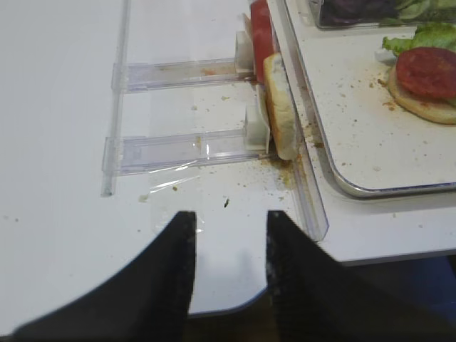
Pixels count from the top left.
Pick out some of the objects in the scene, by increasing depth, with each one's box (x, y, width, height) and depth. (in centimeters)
- bread slice: [264, 53, 34, 107]; 25.4 cm
- red tomato slice: [250, 0, 24, 83]; 32.2 cm
- white tray: [300, 27, 156, 170]; 32.6 cm
- bread slice: [388, 66, 68, 58]; 33.0 cm
- red tomato slice: [396, 47, 60, 51]; 33.4 cm
- green lettuce leaf: [382, 23, 74, 33]; 35.4 cm

